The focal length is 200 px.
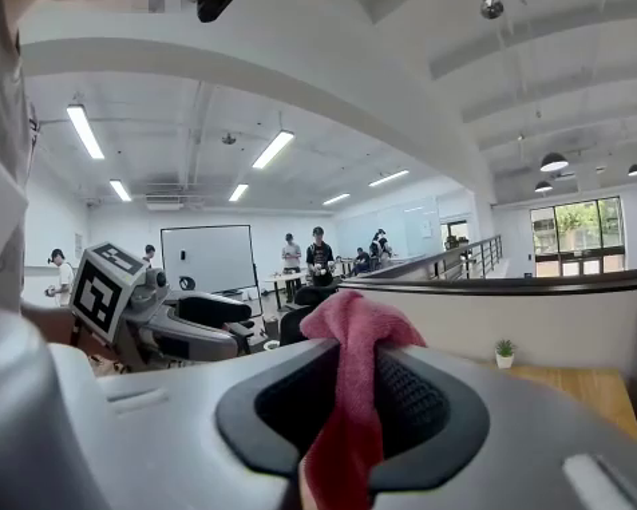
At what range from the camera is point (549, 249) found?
133.49 inches

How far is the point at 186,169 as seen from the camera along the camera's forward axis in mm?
4191

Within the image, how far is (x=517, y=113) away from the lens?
215.9 cm

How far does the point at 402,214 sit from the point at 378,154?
1818mm

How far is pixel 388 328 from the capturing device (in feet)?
0.316

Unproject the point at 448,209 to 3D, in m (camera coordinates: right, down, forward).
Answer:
(3.418, -1.205, 4.532)

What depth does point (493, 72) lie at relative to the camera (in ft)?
5.384

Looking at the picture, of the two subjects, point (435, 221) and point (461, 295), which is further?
point (435, 221)

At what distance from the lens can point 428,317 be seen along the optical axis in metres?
0.690

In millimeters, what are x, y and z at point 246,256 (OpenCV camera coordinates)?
(-1032, 24, 2919)

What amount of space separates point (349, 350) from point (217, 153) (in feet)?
16.563

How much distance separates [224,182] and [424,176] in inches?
220.46

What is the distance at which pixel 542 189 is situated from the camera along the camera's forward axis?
3136mm

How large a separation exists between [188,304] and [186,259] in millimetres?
2736

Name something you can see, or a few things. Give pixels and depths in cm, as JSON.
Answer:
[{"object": "cloth", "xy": [348, 418], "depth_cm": 9.3}]

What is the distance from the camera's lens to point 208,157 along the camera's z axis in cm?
407.2

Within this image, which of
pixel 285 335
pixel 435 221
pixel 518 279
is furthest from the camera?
pixel 435 221

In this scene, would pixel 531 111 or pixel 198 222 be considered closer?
pixel 531 111
